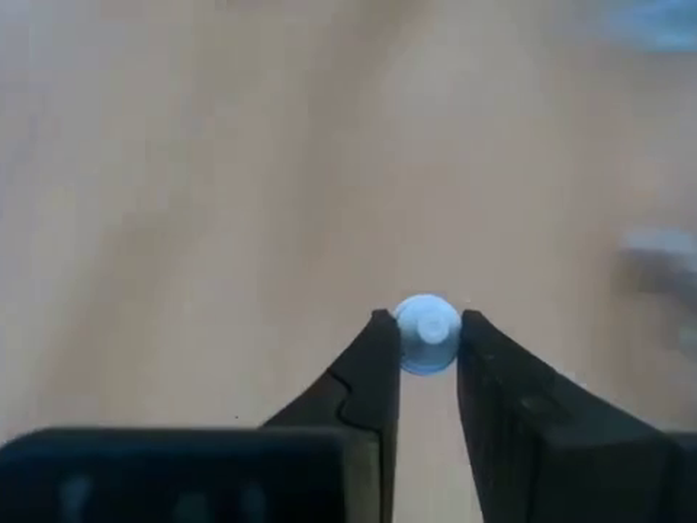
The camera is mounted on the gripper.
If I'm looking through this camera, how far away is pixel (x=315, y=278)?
~0.260 meters
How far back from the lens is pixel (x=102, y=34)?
~0.319 meters
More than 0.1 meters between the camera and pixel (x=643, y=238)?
Yes
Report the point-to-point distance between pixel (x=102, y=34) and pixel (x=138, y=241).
~0.160 meters
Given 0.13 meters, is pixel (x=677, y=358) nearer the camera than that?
No
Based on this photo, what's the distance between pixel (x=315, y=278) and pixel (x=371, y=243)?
~0.039 meters
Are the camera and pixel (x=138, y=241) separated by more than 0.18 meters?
Yes
